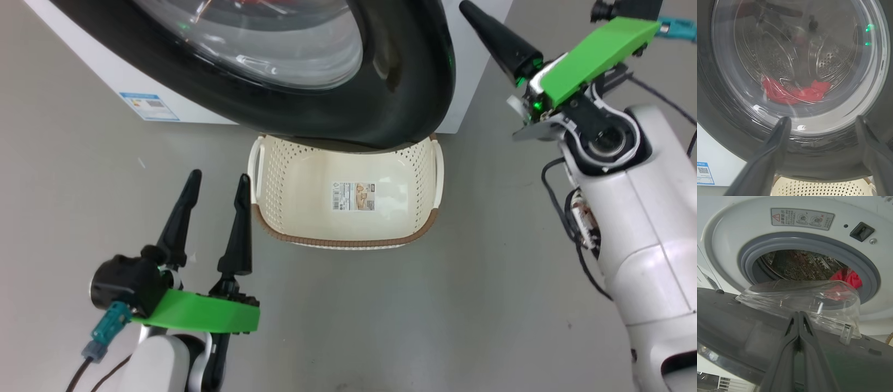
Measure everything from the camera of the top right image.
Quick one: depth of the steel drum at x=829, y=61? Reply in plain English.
The camera is 385 mm from the steel drum at x=829, y=61.
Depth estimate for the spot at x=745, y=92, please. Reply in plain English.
Around 395 mm.
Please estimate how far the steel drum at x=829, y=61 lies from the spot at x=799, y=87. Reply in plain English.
Straight line: 101 mm.
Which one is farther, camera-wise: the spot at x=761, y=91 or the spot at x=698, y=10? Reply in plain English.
Farther: the spot at x=761, y=91
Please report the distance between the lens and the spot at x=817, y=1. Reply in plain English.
About 309 mm from the camera.
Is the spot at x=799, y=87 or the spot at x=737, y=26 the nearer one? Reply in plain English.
The spot at x=737, y=26, it seems.
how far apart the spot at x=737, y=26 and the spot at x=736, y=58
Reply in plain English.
Around 65 mm.
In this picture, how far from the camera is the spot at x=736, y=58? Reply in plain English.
Maybe 373 mm.
